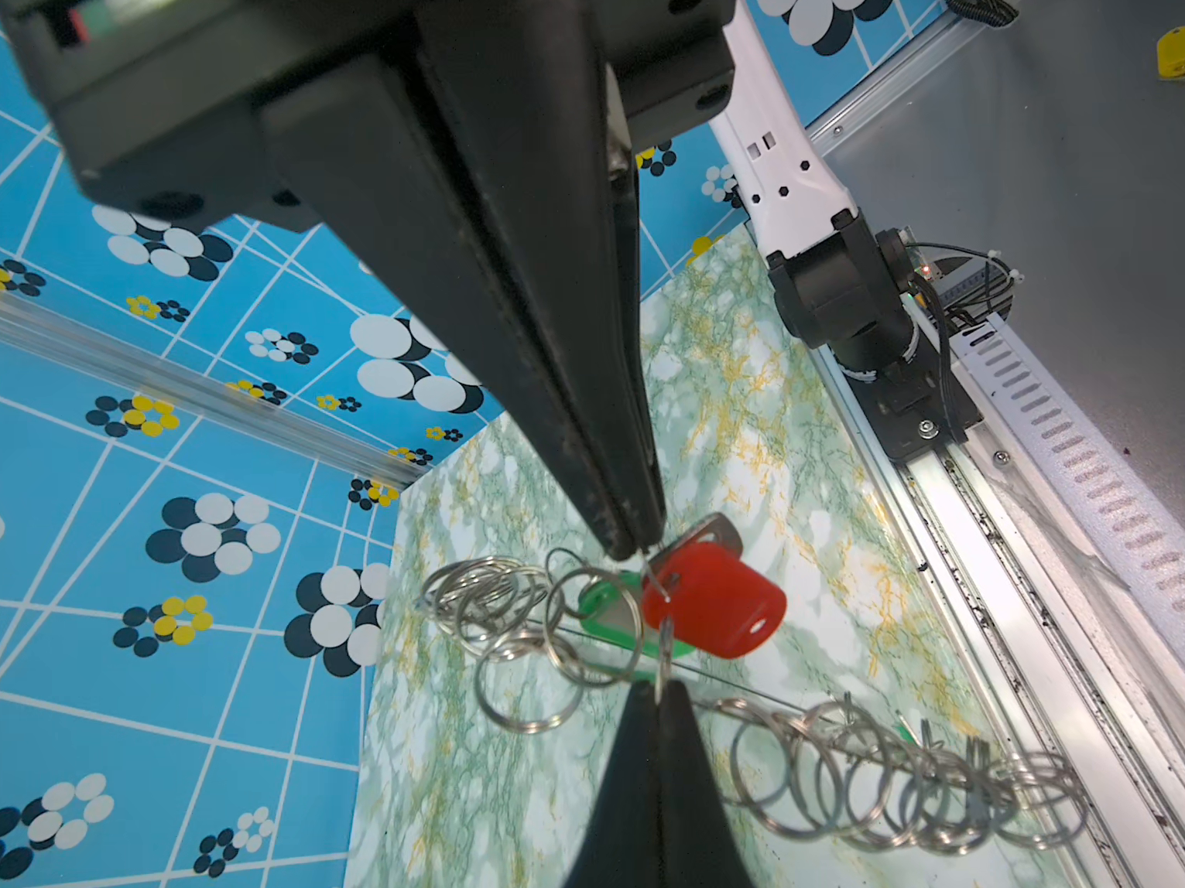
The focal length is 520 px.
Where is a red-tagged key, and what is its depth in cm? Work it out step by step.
Pixel: (727, 608)
Opposite edges: (681, 641), (742, 561)
Size in pixels = √((742 - 681)² + (641 - 561)²) = 101 px
Real size ≈ 2.0 cm
Distance from the camera = focal length · real size / size in pixels = 520 · 2.0 / 101 = 10.3 cm
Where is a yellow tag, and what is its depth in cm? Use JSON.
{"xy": [1181, 41], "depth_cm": 39.5}
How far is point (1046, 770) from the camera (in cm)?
28.8
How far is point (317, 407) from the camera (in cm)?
81.2
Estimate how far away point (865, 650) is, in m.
0.364
